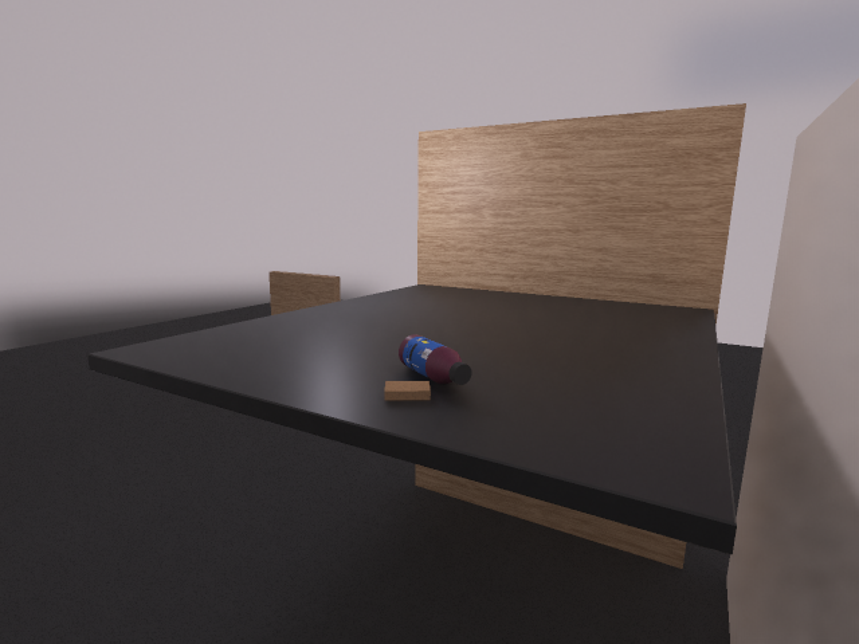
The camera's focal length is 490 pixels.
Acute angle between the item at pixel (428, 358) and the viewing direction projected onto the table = 31 deg
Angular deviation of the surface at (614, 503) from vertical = 0 deg
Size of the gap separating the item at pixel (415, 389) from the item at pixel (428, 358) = 1.2 cm
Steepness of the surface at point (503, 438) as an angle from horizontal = 0 deg
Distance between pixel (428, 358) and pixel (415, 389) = 6.7 cm
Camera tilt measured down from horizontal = 12 deg
